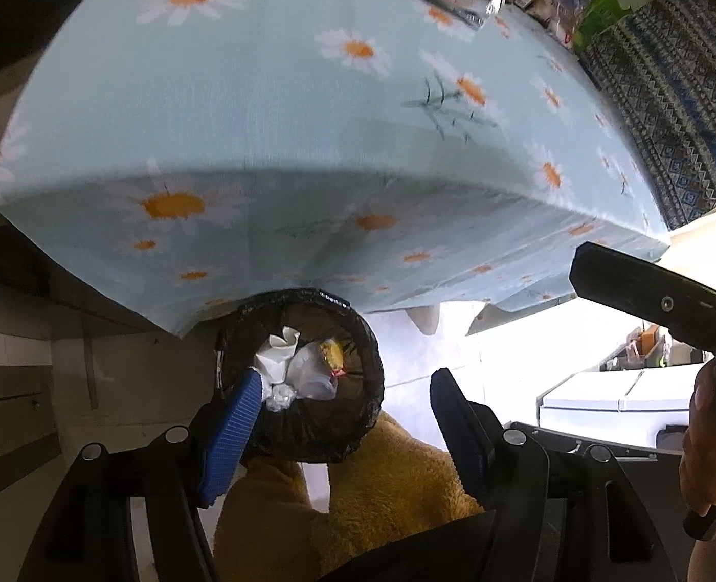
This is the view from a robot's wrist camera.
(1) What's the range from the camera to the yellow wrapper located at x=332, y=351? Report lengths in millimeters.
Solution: 493 millimeters
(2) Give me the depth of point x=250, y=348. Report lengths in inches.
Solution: 17.2 inches
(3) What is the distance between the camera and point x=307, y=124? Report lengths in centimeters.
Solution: 10.4 centimeters
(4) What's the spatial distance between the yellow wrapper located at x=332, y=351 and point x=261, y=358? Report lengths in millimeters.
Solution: 112 millimeters
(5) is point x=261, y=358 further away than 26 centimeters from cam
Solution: Yes
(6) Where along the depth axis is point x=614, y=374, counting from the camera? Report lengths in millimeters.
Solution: 1268 millimeters
